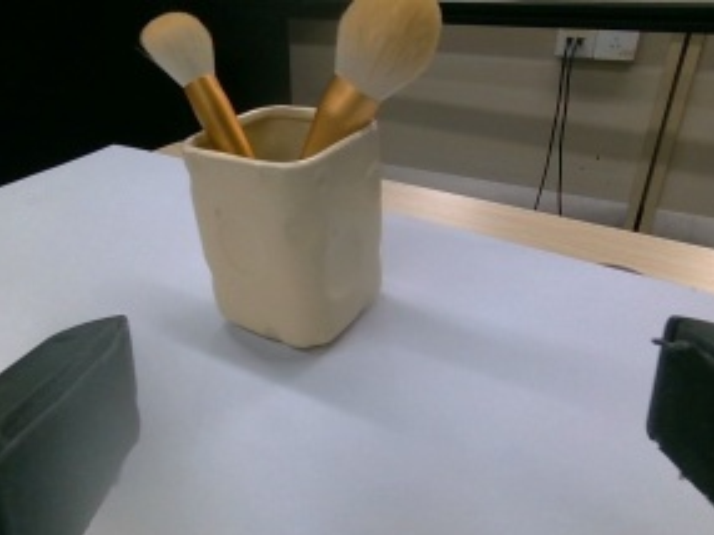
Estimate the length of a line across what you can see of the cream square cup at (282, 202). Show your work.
Physical size ~ 13.5 cm
Edges: (282, 106), (282, 341)
Apparent size = 341 - 106 = 235 px
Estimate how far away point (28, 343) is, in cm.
32.2
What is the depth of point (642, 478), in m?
0.220
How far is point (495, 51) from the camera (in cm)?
133.5
